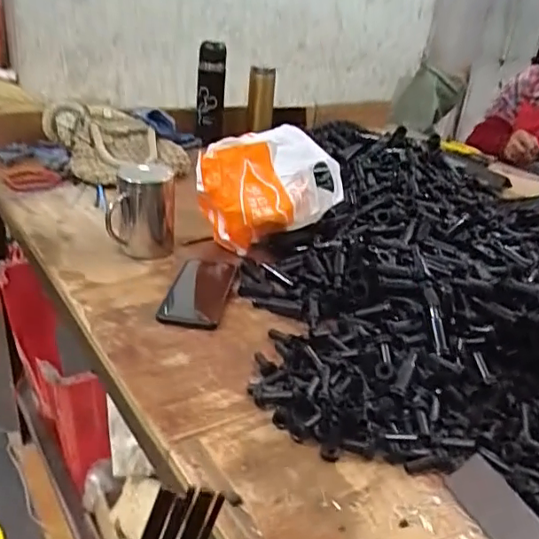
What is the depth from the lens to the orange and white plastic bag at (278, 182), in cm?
84.6
